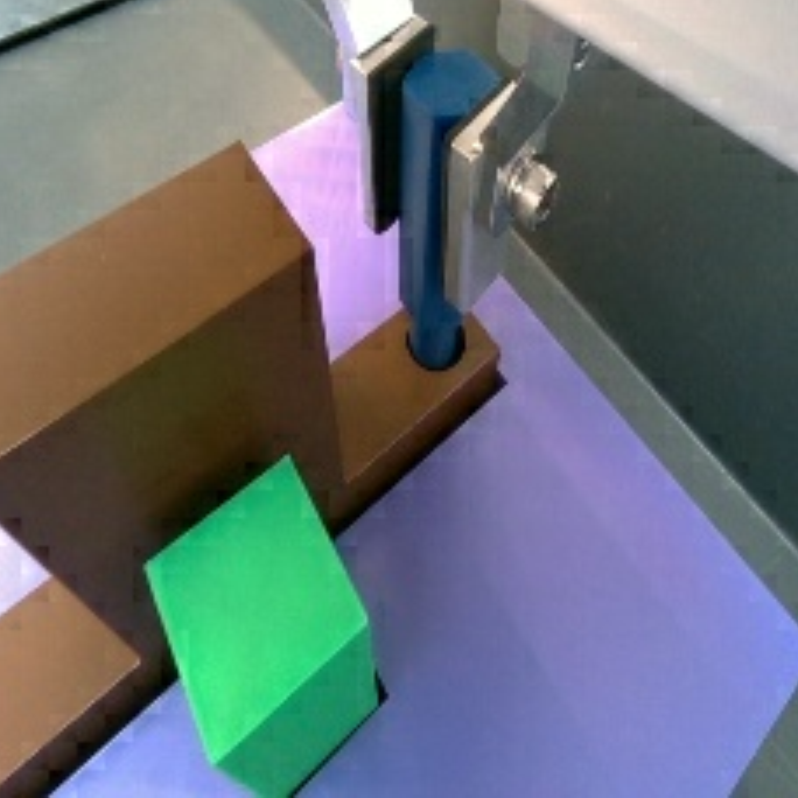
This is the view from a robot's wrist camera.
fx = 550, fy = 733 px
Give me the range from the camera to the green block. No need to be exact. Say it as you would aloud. Four inches.
